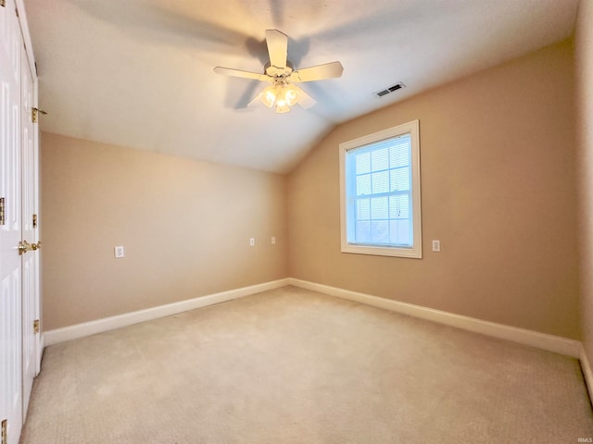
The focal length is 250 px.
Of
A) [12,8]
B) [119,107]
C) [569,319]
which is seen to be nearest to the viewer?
[12,8]

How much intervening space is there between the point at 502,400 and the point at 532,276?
1.18 metres

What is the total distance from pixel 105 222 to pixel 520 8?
3974 millimetres

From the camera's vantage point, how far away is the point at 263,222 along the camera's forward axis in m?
4.10

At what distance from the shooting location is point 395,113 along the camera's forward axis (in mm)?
2996

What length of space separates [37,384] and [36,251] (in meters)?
0.96

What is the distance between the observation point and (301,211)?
4.20m

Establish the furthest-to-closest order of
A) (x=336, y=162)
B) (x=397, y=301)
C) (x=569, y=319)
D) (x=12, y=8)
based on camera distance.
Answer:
(x=336, y=162), (x=397, y=301), (x=569, y=319), (x=12, y=8)

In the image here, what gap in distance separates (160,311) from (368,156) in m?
3.27

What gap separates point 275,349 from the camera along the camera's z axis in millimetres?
2170

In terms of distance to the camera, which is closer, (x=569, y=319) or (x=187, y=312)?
(x=569, y=319)

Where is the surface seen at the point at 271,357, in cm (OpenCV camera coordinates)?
(-21, 111, 204)

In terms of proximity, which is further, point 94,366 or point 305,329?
point 305,329

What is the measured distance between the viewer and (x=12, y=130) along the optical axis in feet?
4.06

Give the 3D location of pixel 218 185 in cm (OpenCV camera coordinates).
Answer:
(-112, -52, 356)

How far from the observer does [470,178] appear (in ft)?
8.09

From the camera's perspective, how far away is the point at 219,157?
3459 millimetres

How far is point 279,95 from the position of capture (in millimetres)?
2094

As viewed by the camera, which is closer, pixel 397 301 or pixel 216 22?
pixel 216 22

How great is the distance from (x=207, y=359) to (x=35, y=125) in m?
2.26

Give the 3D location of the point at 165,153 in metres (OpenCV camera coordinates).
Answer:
(-1.61, -0.85, 3.06)

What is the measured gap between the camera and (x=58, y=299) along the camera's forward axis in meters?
2.40

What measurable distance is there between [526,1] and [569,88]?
82 centimetres
